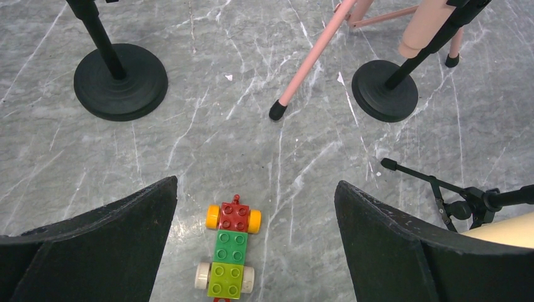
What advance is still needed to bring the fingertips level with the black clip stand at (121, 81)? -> 21 centimetres
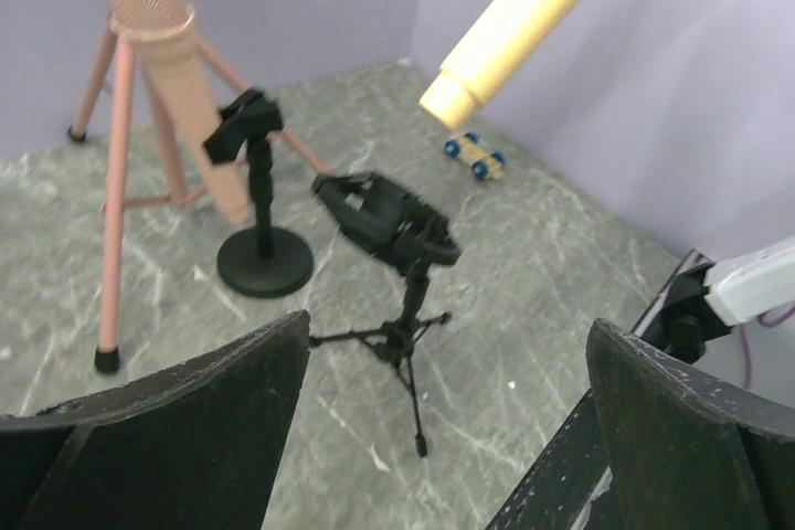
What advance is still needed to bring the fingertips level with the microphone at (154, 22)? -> 23 centimetres
